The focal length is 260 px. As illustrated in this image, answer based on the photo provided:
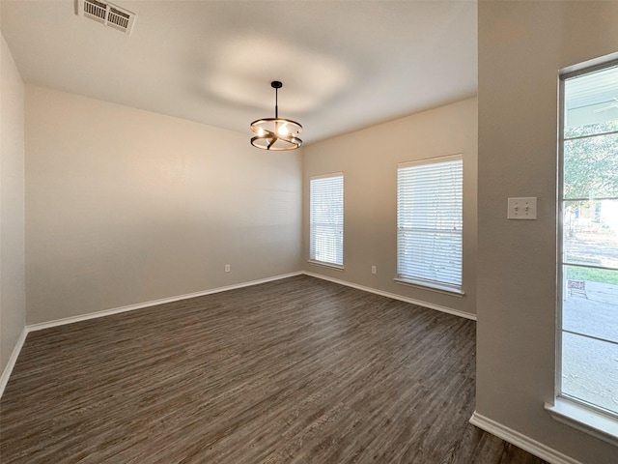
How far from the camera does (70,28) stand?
2023 mm

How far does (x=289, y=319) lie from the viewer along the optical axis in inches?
127

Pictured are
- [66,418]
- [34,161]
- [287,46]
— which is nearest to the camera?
[66,418]

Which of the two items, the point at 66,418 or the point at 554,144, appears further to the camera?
the point at 66,418

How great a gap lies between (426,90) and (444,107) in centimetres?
60

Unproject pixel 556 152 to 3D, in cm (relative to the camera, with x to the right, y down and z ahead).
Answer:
(128, -41, 132)

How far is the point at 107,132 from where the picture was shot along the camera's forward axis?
11.0 feet

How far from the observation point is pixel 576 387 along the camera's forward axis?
1.34m

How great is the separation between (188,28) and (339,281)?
4148 millimetres

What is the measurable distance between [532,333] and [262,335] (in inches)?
90.7

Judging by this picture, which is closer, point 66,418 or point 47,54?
point 66,418

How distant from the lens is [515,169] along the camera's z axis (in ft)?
4.69

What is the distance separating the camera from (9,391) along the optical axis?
190cm

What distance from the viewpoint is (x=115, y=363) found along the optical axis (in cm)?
228

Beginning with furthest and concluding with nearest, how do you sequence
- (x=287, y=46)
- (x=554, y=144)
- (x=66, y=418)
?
(x=287, y=46) > (x=66, y=418) > (x=554, y=144)

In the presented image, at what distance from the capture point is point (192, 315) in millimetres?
3361

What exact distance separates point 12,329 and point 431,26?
4410 mm

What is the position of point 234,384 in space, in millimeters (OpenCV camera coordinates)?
(-585, 1189, 1997)

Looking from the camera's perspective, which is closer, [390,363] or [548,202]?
[548,202]

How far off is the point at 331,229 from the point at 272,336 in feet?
8.97

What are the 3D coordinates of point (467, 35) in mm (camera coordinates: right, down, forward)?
(1285, -1590, 2066)

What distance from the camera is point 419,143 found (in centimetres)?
365

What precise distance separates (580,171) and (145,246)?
4.48 m
